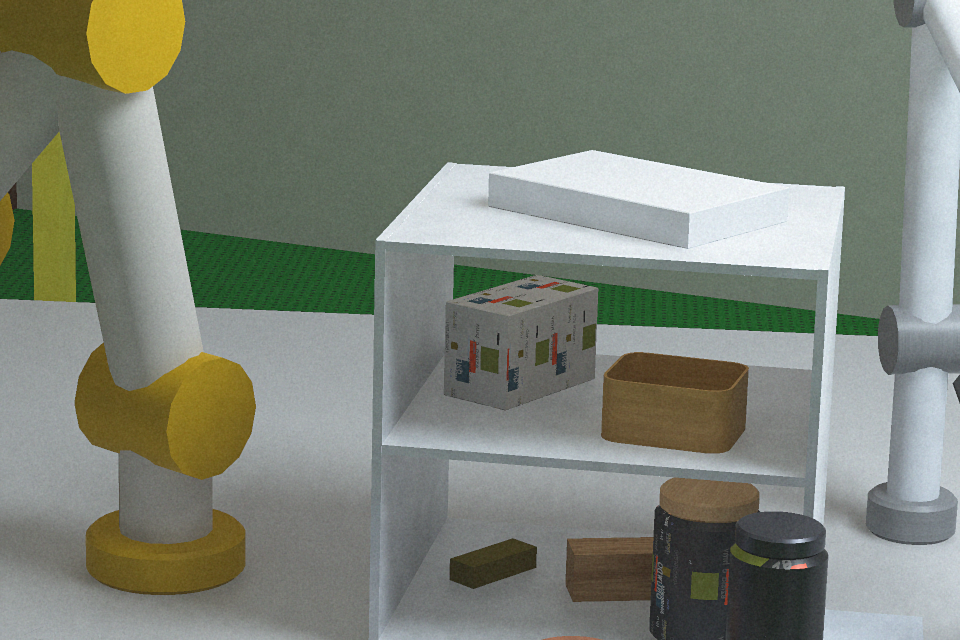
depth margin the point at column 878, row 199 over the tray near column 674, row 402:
338 centimetres
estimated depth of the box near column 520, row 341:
208 centimetres
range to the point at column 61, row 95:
201 centimetres
